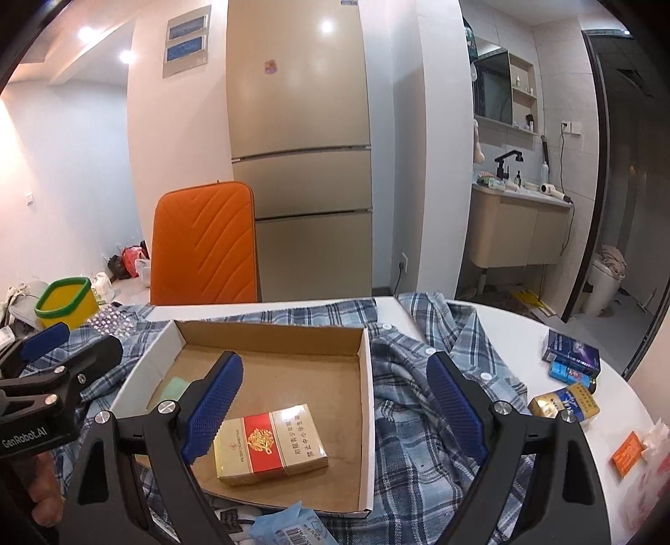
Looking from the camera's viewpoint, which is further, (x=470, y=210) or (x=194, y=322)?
(x=470, y=210)

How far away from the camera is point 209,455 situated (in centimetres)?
16.9

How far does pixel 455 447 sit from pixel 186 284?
660 millimetres

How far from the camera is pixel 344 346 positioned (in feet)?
0.89

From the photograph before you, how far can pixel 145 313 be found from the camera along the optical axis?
362 mm

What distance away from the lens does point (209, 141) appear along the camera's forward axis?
1.18m

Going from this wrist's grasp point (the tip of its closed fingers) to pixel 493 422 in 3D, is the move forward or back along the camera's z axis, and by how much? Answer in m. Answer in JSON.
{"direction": "back", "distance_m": 0.068}

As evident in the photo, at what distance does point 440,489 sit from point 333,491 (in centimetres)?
8.2

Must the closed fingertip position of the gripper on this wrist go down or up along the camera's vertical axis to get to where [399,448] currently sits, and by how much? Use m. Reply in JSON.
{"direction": "down", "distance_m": 0.097}

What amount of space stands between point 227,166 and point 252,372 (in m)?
1.36

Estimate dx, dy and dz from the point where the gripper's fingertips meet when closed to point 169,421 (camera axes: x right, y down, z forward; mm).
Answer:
(-52, 6, -70)

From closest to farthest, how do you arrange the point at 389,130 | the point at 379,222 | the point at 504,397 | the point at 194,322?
1. the point at 504,397
2. the point at 194,322
3. the point at 389,130
4. the point at 379,222

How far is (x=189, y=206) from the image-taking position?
0.53 m

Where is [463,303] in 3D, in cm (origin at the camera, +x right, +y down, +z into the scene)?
(19.7, 3.2, 36.0)

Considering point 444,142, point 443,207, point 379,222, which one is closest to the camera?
point 444,142

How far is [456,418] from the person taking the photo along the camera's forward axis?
0.07 metres

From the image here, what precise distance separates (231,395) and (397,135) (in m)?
1.45

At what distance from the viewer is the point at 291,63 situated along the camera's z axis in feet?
2.15

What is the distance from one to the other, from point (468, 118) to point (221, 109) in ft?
4.14

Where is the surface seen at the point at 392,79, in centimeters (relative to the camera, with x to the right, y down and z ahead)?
(32.5, -113.4, 108.1)

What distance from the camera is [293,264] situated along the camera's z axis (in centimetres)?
103.2

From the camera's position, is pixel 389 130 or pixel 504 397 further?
pixel 389 130

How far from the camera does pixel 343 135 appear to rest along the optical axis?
2.650ft

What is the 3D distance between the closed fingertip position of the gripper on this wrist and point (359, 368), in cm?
14.7

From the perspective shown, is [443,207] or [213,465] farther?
[443,207]

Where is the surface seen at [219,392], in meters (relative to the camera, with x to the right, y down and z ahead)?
(-0.044, 0.042, 0.085)

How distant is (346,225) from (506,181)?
1.17m
